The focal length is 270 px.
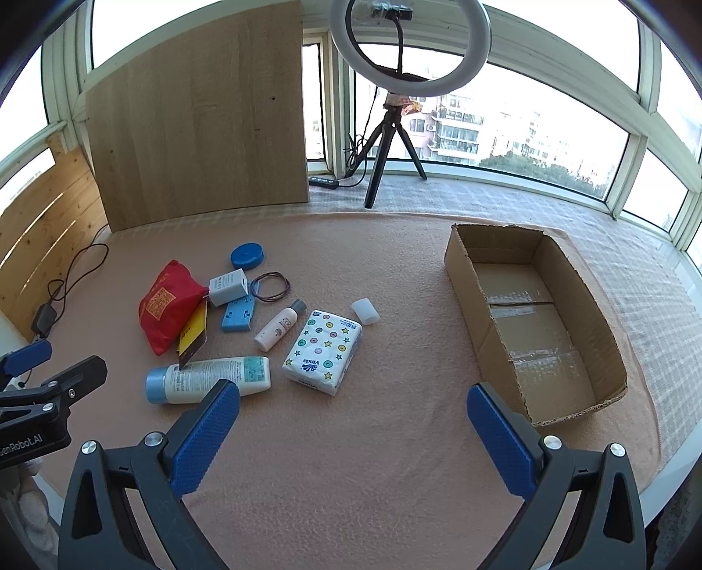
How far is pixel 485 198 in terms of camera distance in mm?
510

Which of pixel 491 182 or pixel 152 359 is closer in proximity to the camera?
pixel 152 359

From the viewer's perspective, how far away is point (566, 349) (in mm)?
262

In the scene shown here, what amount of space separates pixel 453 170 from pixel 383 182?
186 millimetres

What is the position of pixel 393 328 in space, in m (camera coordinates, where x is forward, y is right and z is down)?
(0.297, 0.046, 0.027)

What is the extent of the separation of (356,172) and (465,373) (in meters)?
0.48

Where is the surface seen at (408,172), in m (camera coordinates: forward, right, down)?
(0.554, 0.127, -0.300)

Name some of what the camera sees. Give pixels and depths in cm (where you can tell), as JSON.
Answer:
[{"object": "tabletop", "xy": [395, 439], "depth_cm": 22.0}, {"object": "ring light", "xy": [410, 48]}, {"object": "cardboard box", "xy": [540, 325], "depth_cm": 28.9}, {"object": "table", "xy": [351, 461], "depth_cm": 20.8}]

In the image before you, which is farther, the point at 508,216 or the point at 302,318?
the point at 508,216

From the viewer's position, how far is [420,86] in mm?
311

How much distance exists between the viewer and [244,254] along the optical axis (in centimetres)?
36.4

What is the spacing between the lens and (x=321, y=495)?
187 mm

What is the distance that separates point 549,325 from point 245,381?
366 mm

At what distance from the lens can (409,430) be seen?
22.5cm

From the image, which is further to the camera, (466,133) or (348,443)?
(466,133)

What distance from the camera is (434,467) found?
0.658 feet

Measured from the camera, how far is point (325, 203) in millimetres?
477

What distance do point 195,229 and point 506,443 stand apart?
1.790ft
